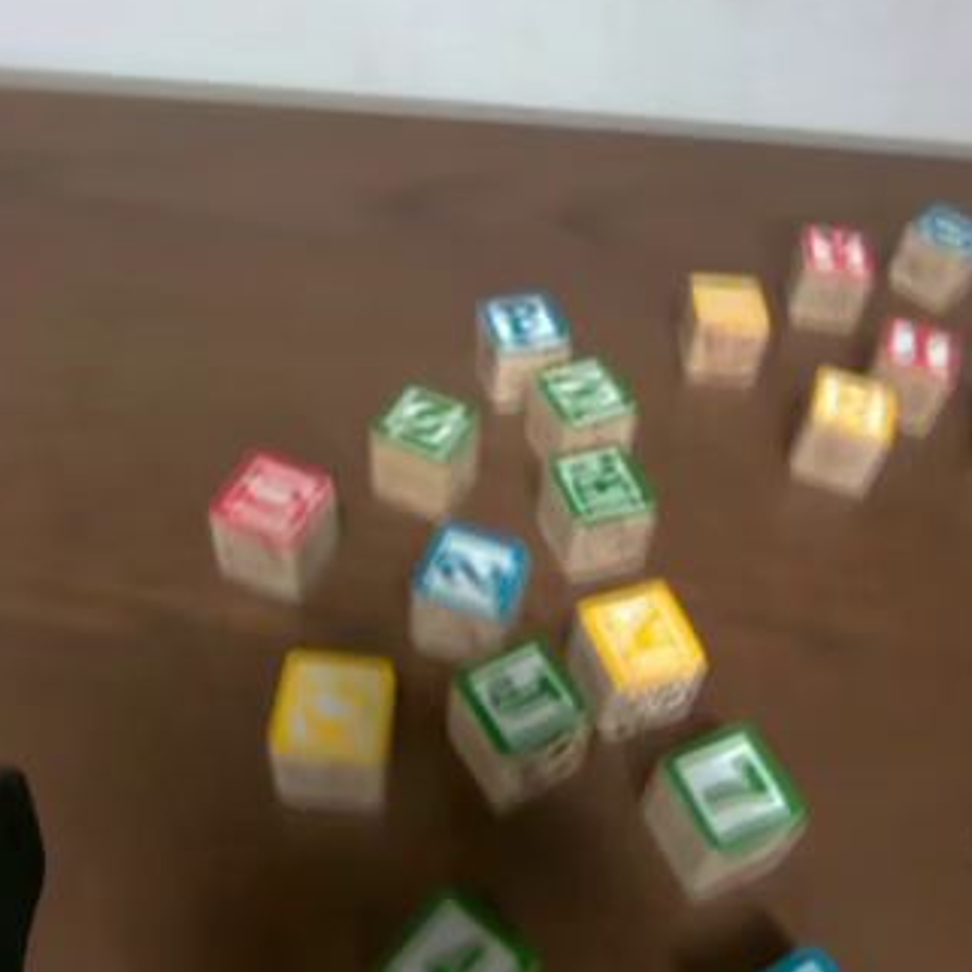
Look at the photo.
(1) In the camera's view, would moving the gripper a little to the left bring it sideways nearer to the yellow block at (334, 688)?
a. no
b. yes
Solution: b
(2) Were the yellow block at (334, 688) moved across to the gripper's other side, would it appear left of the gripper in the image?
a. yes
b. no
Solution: b
